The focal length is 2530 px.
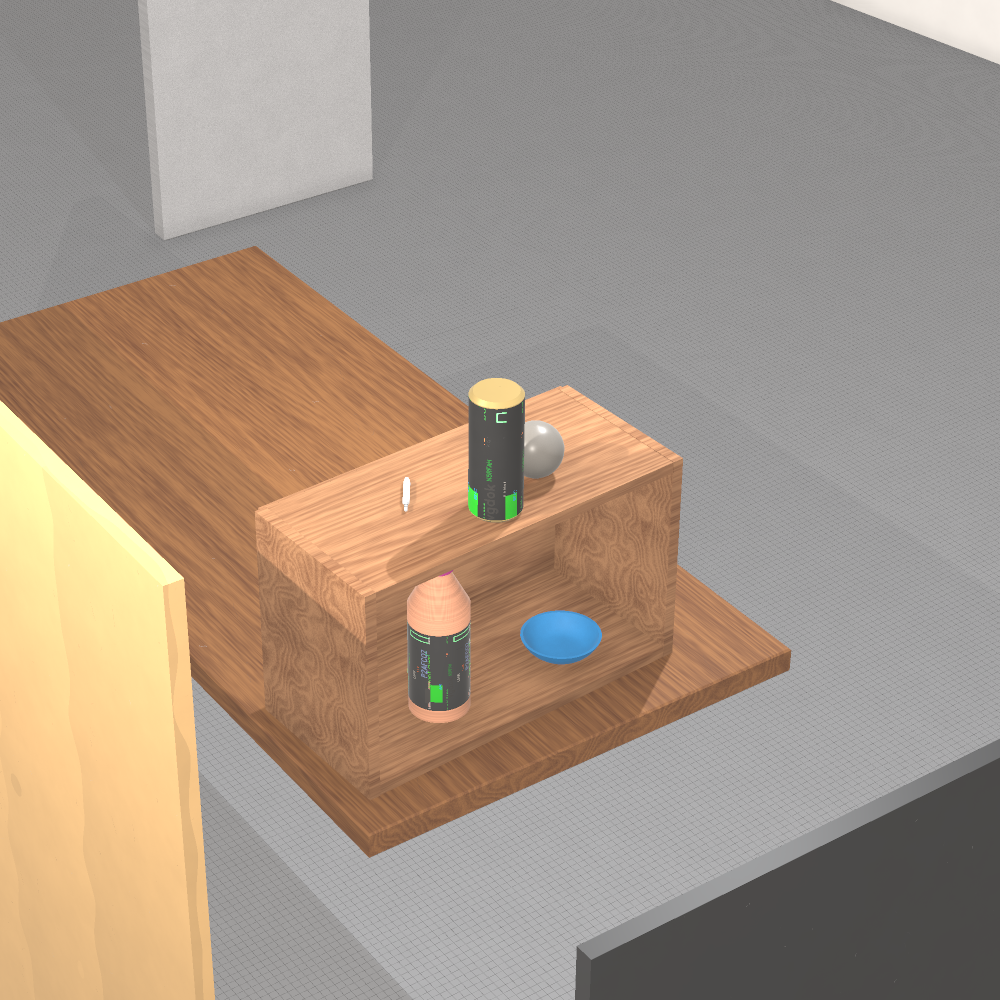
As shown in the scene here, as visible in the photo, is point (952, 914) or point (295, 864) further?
point (295, 864)

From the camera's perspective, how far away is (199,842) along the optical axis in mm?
2257

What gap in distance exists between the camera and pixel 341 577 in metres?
2.34

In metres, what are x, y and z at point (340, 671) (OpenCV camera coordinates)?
(-0.151, 0.163, 2.400)

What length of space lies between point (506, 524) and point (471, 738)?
0.767 feet

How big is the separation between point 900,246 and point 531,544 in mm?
2651

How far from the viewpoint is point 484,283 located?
5.03 metres

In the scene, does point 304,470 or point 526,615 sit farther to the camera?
point 304,470

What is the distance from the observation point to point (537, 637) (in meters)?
2.63

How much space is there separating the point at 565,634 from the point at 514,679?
0.09 metres

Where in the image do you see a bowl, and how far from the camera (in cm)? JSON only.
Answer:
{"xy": [560, 636], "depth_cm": 264.2}

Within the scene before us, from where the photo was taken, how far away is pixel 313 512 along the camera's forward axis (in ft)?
7.97

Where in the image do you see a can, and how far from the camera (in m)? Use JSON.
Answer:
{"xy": [496, 449], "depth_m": 2.367}

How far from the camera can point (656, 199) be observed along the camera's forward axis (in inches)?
210.55

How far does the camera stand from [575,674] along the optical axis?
2.59 m

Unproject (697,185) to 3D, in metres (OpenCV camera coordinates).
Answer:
(0.422, -0.673, 5.406)

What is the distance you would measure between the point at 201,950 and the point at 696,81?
3.87m

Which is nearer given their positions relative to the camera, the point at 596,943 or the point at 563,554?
the point at 596,943

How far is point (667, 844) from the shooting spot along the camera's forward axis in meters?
3.62
